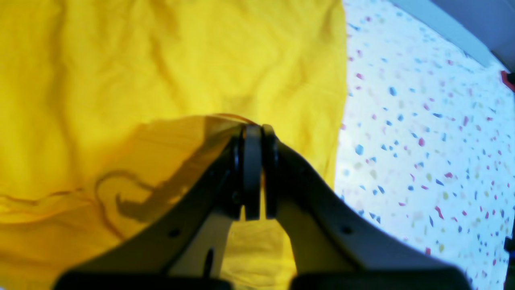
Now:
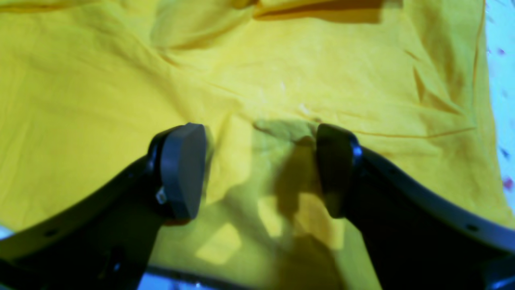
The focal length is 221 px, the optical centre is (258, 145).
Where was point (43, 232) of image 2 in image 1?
on the gripper
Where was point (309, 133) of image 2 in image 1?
out of view
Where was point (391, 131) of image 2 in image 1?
out of view
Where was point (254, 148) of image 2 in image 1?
out of view
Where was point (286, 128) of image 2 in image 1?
out of view
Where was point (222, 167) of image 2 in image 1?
out of view
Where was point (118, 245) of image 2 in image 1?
on the gripper
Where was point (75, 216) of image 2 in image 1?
on the gripper
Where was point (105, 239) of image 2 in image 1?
on the gripper
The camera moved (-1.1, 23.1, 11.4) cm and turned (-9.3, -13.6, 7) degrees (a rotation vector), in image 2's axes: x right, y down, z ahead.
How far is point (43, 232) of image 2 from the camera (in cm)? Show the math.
Match in image 1: it moves with the camera, so can't triangulate
Depth by eye ≈ 5.1 cm
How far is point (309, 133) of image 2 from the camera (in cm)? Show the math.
Match in image 1: out of view, so can't triangulate
Depth by eye ≈ 11.9 cm
